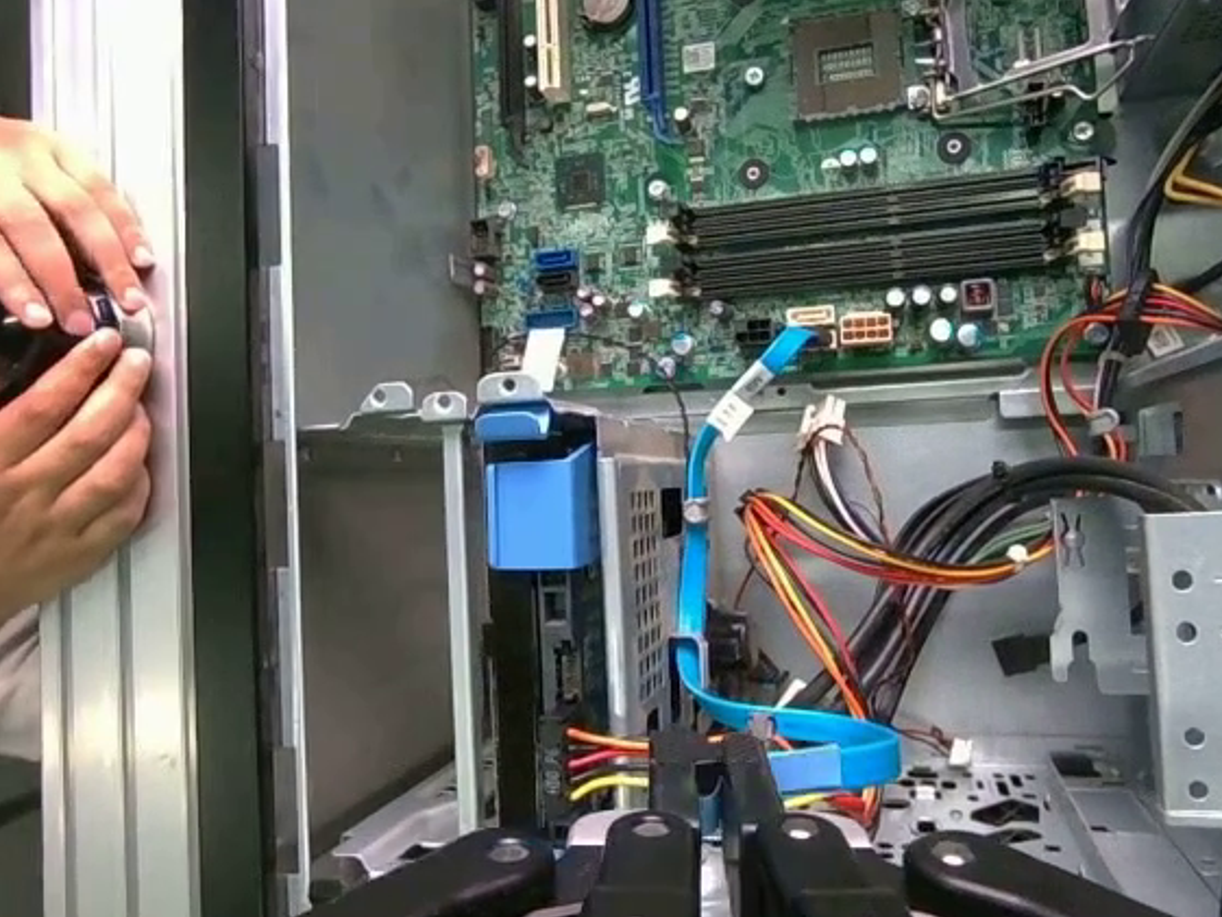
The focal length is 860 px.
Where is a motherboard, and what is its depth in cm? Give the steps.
Pixel: (724, 160)
Edges: (475, 147), (1109, 147)
Apparent span = 1109 - 475 = 634 px
True span ≈ 24.7 cm
Depth = focal length × true span / apparent span = 860 × 24.7 / 634 = 33.5 cm
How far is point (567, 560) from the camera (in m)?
0.20
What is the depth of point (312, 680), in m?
0.24
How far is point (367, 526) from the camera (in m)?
0.28
